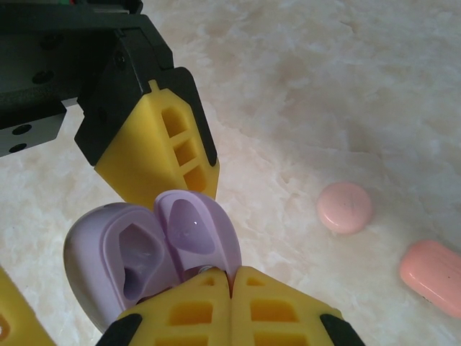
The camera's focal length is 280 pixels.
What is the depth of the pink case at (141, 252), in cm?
8.1
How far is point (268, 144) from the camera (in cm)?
32.0
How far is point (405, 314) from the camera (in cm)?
23.6
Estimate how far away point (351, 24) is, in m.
0.356
